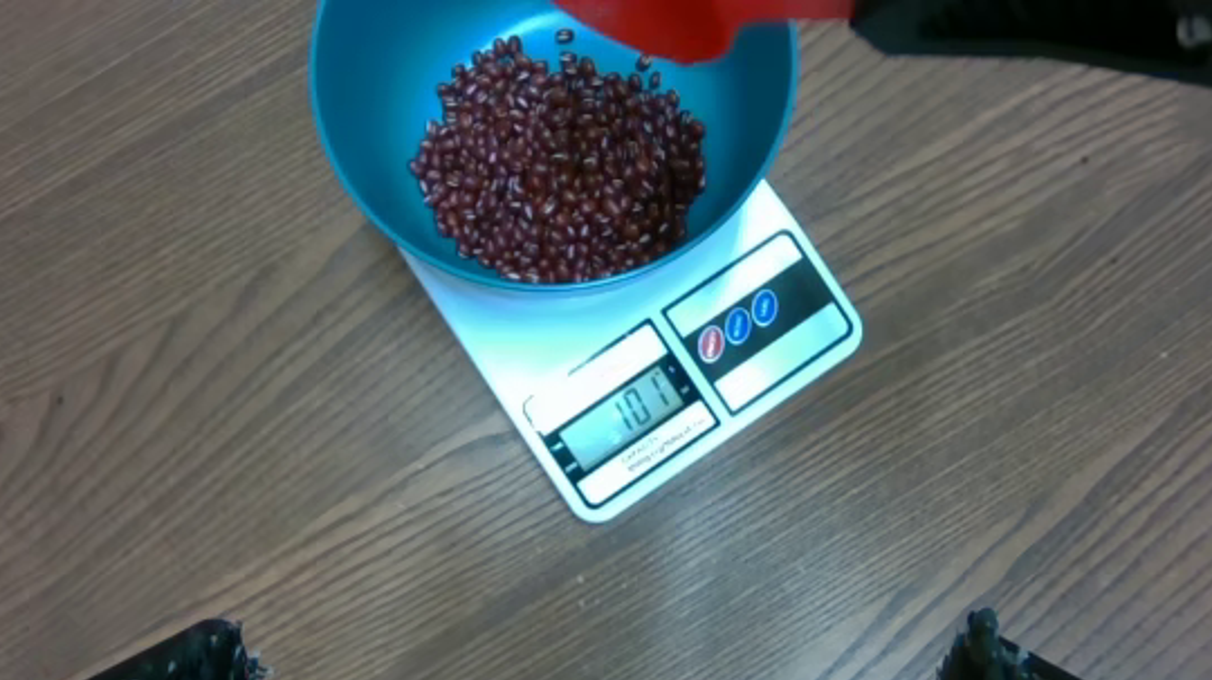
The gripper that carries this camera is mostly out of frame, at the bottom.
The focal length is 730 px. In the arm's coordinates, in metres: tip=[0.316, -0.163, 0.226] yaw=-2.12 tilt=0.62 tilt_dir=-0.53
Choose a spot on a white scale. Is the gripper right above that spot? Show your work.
White scale: at (636, 369)
Spot straight below the gripper: (610, 568)
Error right in the image ≈ 0.011 m
Error up in the image ≈ 0.086 m
Image right, in the arm's axes = (cos(yaw), sin(yaw)) = (cos(-2.12), sin(-2.12)) = (-0.522, -0.853)
Image up, in the arm's axes = (-sin(yaw), cos(yaw)) = (0.853, -0.522)
Move = error right × image right + error up × image up = 0.011 × (-0.522, -0.853) + 0.086 × (0.853, -0.522) = (0.068, -0.054) m
Target = tip + move = (0.316, -0.163) + (0.068, -0.054) = (0.384, -0.217) m
Length of the move = √(0.068² + (-0.054)²) = 0.087 m
Lined up (within 0.02 m)? 0.087 ≥ 0.02, so no
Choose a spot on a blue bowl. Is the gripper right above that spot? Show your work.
Blue bowl: at (391, 43)
Spot straight below the gripper: (610, 568)
Error right in the image ≈ -0.088 m
Error up in the image ≈ 0.204 m
Image right, in the arm's axes = (cos(yaw), sin(yaw)) = (cos(-2.12), sin(-2.12)) = (-0.522, -0.853)
Image up, in the arm's axes = (-sin(yaw), cos(yaw)) = (0.853, -0.522)
Move = error right × image right + error up × image up = -0.088 × (-0.522, -0.853) + 0.204 × (0.853, -0.522) = (0.220, -0.031) m
Target = tip + move = (0.316, -0.163) + (0.220, -0.031) = (0.536, -0.194) m
Length of the move = √(0.220² + (-0.031)²) = 0.222 m
Lined up (within 0.02 m)? 0.222 ≥ 0.02, so no
